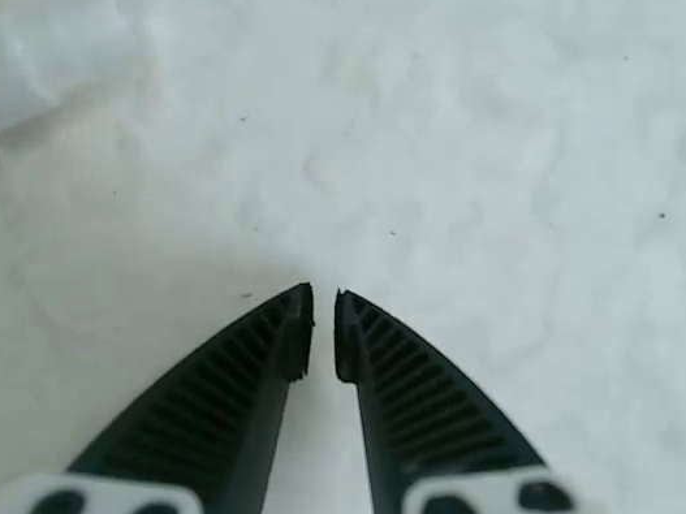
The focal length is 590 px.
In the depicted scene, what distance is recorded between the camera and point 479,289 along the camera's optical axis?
0.14 meters

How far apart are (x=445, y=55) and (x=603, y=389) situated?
8.8 centimetres

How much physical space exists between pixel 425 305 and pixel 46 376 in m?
0.09

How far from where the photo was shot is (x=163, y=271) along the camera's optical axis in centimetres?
13.8

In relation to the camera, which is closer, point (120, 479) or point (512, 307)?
point (120, 479)

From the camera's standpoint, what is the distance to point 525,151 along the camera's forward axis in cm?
14.1

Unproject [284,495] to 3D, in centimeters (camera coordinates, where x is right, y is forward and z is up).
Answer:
(-1.3, 13.6, -5.4)

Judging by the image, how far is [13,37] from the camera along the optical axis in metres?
0.12

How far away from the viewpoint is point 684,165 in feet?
0.47

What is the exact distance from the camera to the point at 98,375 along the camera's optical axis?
0.449ft

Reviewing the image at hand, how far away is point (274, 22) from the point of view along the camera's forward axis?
0.462 feet

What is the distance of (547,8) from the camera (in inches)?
5.61

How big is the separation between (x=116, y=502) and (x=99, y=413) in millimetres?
68

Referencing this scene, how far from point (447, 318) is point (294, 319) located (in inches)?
1.55

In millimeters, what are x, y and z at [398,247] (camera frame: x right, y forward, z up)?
(13, 139, 2)

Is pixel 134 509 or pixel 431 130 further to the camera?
pixel 431 130

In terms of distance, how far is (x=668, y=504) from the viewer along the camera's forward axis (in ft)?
0.45

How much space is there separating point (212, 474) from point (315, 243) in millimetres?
65

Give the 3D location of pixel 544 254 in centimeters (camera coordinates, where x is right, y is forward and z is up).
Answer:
(4.8, 14.0, 0.1)

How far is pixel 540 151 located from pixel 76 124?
11.1 centimetres

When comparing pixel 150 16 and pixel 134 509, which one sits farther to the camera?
pixel 150 16
